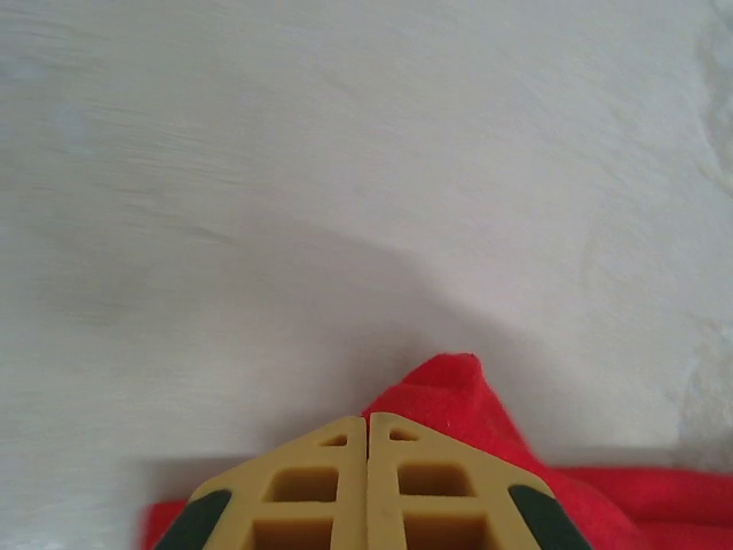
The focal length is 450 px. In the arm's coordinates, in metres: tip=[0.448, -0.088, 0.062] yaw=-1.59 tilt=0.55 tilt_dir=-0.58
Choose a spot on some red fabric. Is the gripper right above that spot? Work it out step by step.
Red fabric: at (624, 509)
Going straight down, the gripper lands at: (322, 386)
Error right in the image ≈ 0.106 m
Error up in the image ≈ -0.048 m
Image right, in the arm's axes = (cos(yaw), sin(yaw)) = (cos(-1.59), sin(-1.59)) = (-0.019, -1.000)
Image up, in the arm's axes = (-sin(yaw), cos(yaw)) = (1.000, -0.019)
Move = error right * image right + error up * image up = 0.106 * (-0.019, -1.000) + (-0.048) * (1.000, -0.019) = (-0.050, -0.105) m
Target = tip + move = (0.448, -0.088) + (-0.050, -0.105) = (0.398, -0.193) m
Length of the move = sqrt((-0.050)^2 + (-0.105)^2) = 0.116 m
Lined up (within 0.02 m)? 0.116 >= 0.02, so no
